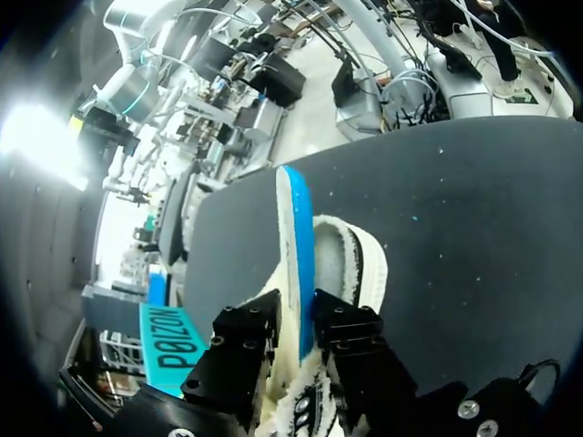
What's the straight distance from pixel column 397, row 156 over to pixel column 171, row 271? Answer in centimeters. No need to be exact. Answer: 135
What's the straight distance from pixel column 271, row 212 over to pixel column 212, row 150? Answer in centimeters. No need to be exact. Answer: 298
What's the straight distance from pixel column 275, row 66 over to pixel column 239, row 266? Answer in centimeters. No need to be exact. Answer: 205
How far away from the viewer does pixel column 239, row 266 sit? Answer in centimeters. No need to be exact. Answer: 32
Give the depth of pixel column 275, row 66 relative to the camera. Answer in centimeters. No need to be exact. Answer: 155
Is pixel column 212, row 150 more remote from the camera than pixel column 171, row 271? Answer: yes
how far away is pixel column 218, row 65 from the camera in this shot
Answer in centimeters. No need to be exact. Answer: 147
